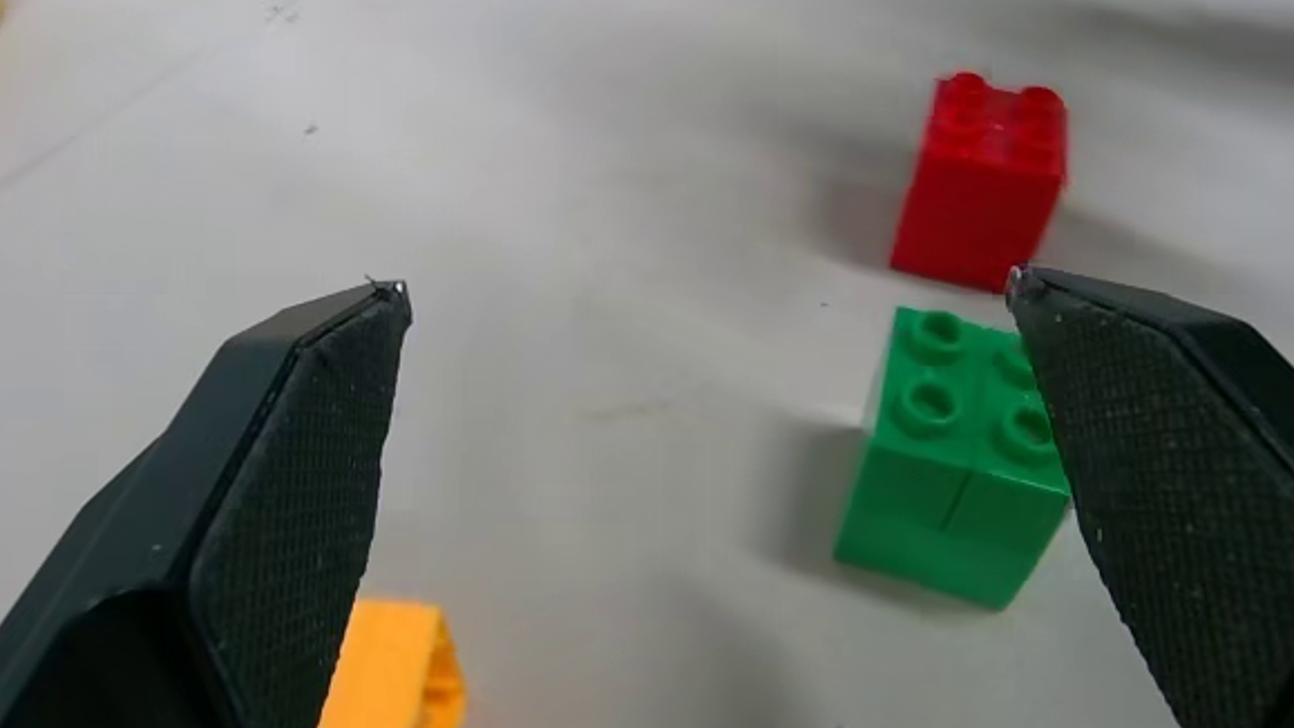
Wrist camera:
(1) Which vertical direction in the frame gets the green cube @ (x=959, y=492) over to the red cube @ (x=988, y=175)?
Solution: Up
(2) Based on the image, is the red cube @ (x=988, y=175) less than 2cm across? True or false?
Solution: False
